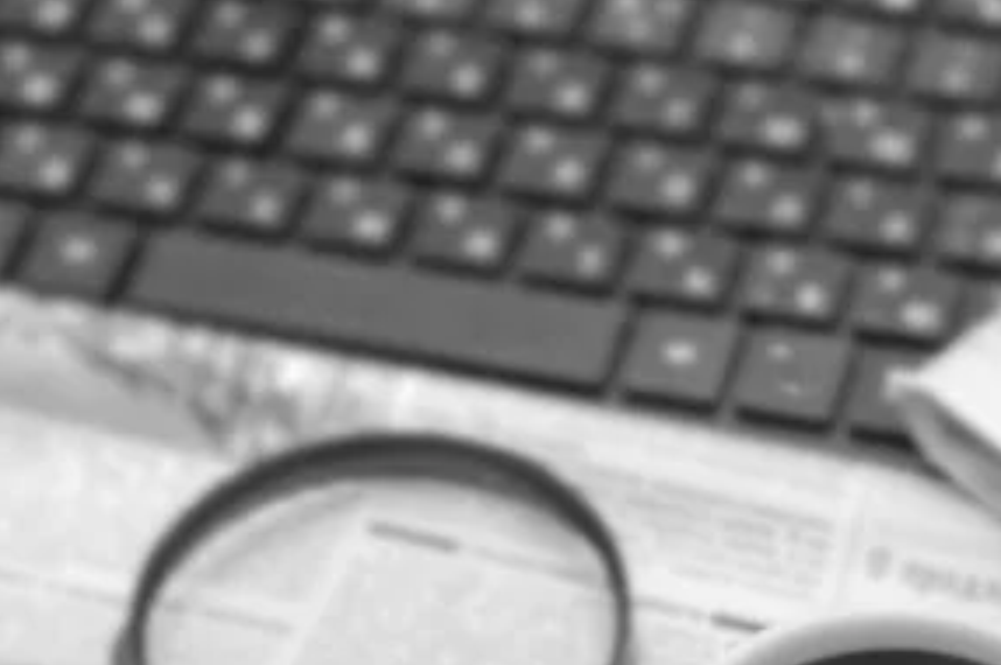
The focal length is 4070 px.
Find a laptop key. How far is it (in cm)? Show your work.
Pixel: (383, 309)
Edge pixels: (138, 271), (617, 348)
Apparent size = sqrt((617 - 138)^2 + (348 - 271)^2) = 485 px
True size ≈ 8.7 cm
Depth = focal length * true size / apparent size = 4070 * 8.7 / 485 = 73.0 cm
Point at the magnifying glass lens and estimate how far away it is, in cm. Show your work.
Pixel: (383, 635)
Edge pixels: (152, 659), (610, 610)
Apparent size = sqrt((610 - 152)^2 + (659 - 610)^2) = 461 px
True size ≈ 7.9 cm
Depth = focal length * true size / apparent size = 4070 * 7.9 / 461 = 69.7 cm
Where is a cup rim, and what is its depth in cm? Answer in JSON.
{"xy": [894, 638], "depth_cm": 62.3}
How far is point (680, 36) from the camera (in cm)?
77.4
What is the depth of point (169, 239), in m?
0.74
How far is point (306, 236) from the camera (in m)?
0.75
